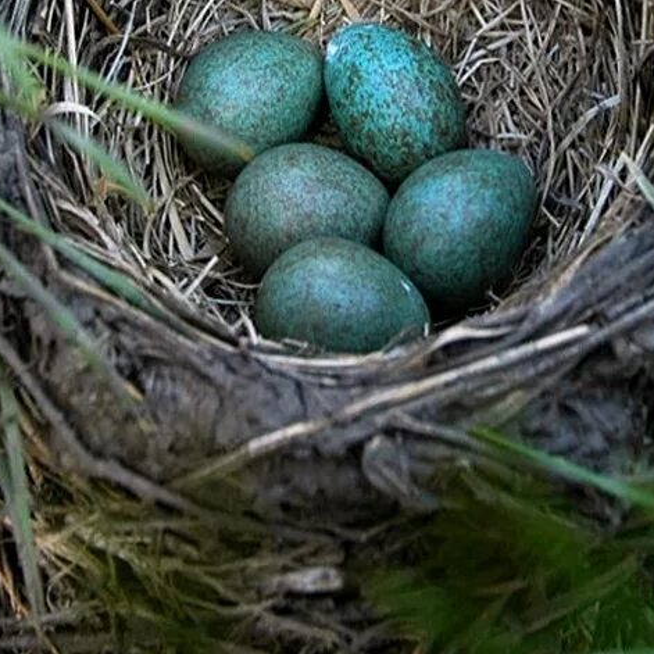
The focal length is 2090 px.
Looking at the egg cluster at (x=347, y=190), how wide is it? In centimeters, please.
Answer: ~5.6cm.
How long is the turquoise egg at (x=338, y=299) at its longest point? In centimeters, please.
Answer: ~2.8cm.
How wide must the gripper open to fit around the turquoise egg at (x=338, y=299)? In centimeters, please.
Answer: ~1.9cm.
